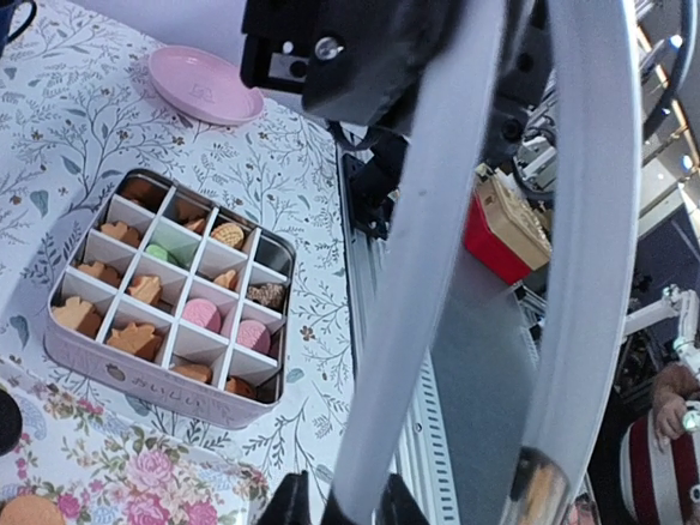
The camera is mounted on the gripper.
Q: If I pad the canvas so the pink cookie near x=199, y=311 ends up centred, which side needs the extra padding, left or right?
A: left
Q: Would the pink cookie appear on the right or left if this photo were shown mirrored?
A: right
